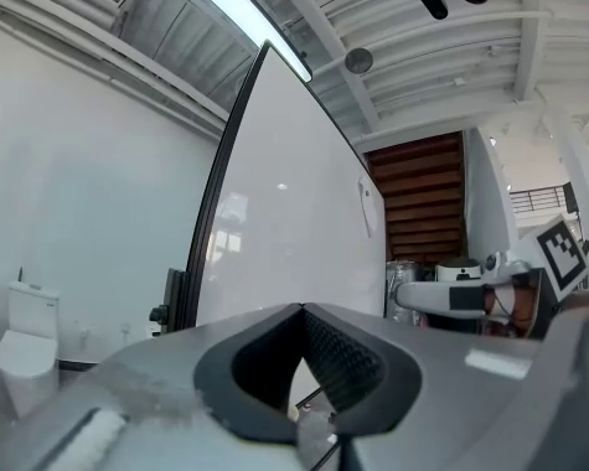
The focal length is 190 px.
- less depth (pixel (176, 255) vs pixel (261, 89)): Pixel (261, 89).
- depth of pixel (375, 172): 2.27 m.
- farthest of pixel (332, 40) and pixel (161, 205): Pixel (161, 205).
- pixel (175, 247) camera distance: 1.63 m.
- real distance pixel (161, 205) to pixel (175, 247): 0.42 m.
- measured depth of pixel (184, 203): 1.68 m.
